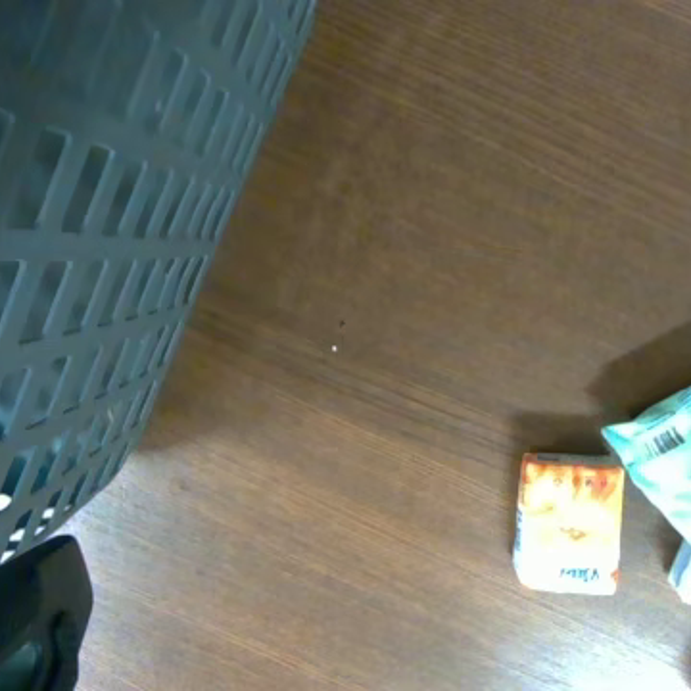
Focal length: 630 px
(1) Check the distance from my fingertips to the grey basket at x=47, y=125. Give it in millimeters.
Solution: 144 millimeters.
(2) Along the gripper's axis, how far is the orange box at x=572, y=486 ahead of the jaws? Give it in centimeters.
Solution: 20.5 centimeters.
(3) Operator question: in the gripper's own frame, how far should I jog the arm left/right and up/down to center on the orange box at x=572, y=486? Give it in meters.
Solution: Right 0.094 meters, down 0.148 meters.
